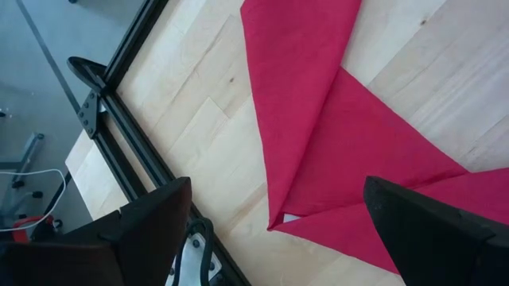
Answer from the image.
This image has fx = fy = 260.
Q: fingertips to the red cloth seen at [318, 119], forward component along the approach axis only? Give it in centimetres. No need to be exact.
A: Looks like 15 cm.
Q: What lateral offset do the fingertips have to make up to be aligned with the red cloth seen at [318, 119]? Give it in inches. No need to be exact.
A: Maybe 2 in to the right.
